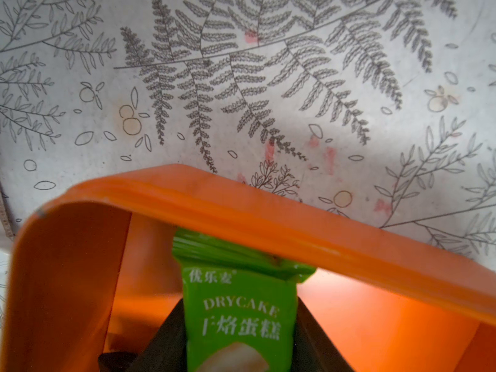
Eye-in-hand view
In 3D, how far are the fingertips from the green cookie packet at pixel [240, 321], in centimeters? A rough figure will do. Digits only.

3

